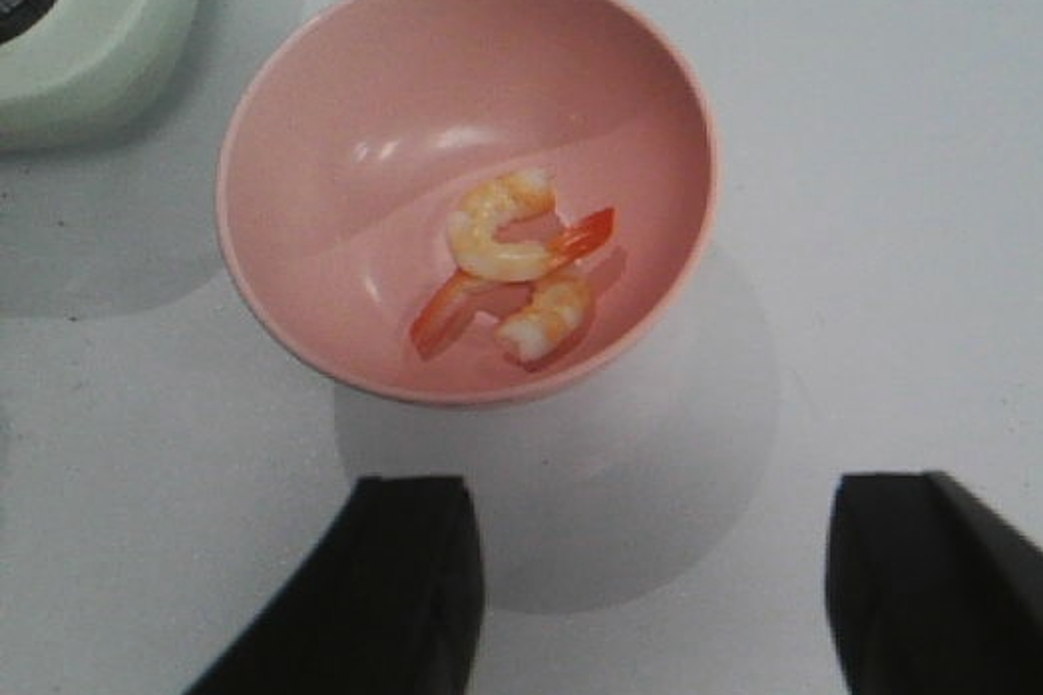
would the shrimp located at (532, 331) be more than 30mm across no
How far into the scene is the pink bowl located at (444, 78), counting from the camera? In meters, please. about 0.312m
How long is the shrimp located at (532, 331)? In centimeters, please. about 3.2cm
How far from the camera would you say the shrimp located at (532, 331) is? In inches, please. about 11.3in
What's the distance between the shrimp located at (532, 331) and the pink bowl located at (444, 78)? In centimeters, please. about 8.8cm
